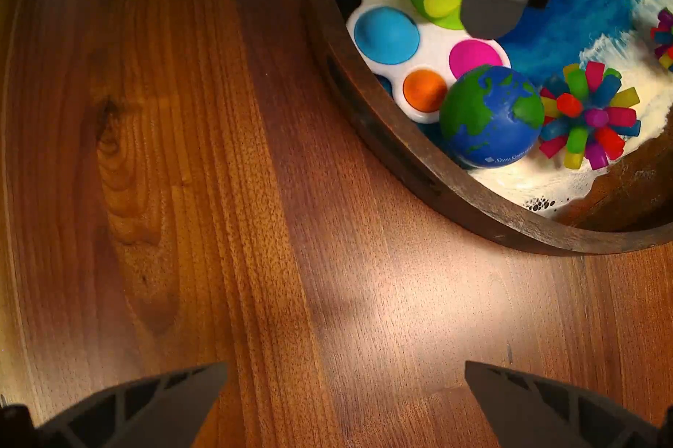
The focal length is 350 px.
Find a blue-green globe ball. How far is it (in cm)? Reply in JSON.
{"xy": [490, 110], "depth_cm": 19.2}
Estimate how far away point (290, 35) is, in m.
0.255
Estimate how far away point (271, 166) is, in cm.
25.3
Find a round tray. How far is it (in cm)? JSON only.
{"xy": [665, 188], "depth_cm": 26.7}
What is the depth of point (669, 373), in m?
0.281
